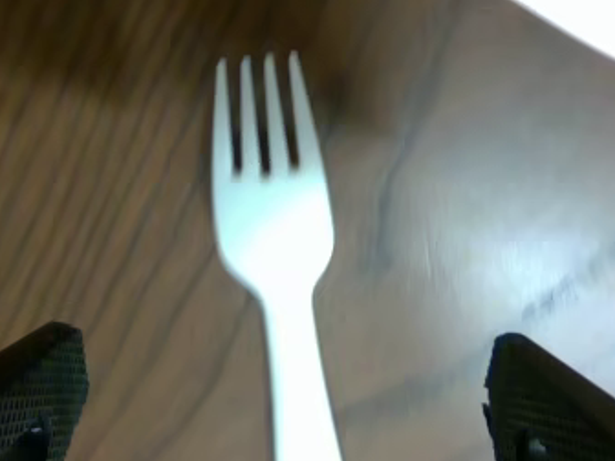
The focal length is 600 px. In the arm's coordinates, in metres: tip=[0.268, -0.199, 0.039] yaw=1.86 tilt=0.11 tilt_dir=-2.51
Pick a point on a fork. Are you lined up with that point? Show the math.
Fork: at (273, 209)
Spot straight below the gripper: (289, 251)
Gap right in the picture: about -0.003 m
Gap up in the picture: about 0.010 m
Picture right, in the arm's axes = (cos(yaw), sin(yaw)) = (cos(1.86), sin(1.86)) = (-0.285, 0.958)
Picture up, in the arm's axes = (-sin(yaw), cos(yaw)) = (-0.958, -0.285)
Move = gap right * picture right + gap up * picture up = -0.003 * (-0.285, 0.958) + 0.010 * (-0.958, -0.285) = (-0.009, -0.006) m
New position = tip + move = (0.268, -0.199) + (-0.009, -0.006) = (0.259, -0.205) m
Distance to move = sqrt((-0.009)^2 + (-0.006)^2) = 0.011 m
Lined up (within 0.02 m)? 0.011 < 0.02, so yes
